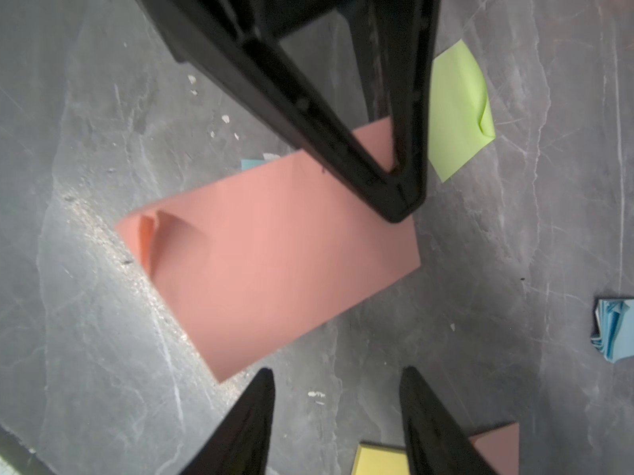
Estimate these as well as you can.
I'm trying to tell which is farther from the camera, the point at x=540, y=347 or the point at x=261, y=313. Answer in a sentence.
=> From the camera's viewpoint, the farther of the point at x=540, y=347 and the point at x=261, y=313 is the point at x=540, y=347.
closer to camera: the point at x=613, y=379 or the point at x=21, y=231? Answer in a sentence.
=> From the camera's viewpoint, the closer of the point at x=613, y=379 and the point at x=21, y=231 is the point at x=21, y=231.
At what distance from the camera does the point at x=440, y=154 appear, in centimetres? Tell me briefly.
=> The point at x=440, y=154 is at a depth of 19.6 centimeters.
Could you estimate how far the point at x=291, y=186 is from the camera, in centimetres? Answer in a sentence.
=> The range from the camera to the point at x=291, y=186 is 7.5 centimeters.
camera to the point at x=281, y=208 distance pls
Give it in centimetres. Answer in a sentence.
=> Looking through the camera, the point at x=281, y=208 is about 7.5 centimeters away.
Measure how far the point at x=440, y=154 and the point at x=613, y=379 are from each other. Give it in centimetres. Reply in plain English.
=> Straight-line distance, the point at x=440, y=154 to the point at x=613, y=379: 27.2 centimeters.
